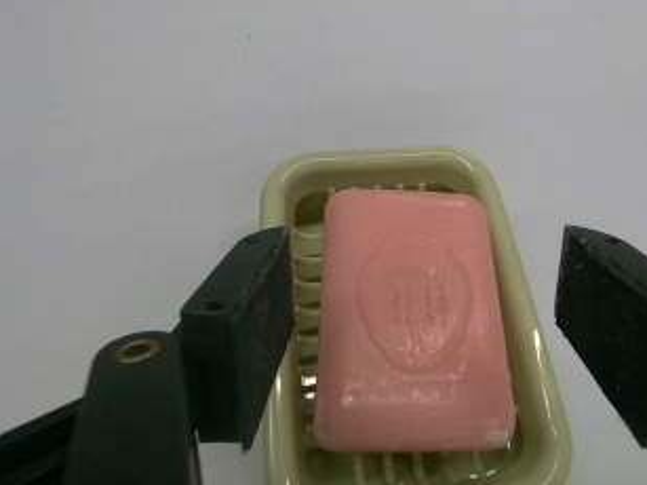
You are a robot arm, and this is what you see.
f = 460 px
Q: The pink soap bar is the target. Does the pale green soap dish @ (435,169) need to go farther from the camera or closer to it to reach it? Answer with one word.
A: closer
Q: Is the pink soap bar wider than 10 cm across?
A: Nope
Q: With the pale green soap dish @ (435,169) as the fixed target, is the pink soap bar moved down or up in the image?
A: up
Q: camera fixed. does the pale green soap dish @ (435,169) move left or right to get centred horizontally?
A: left
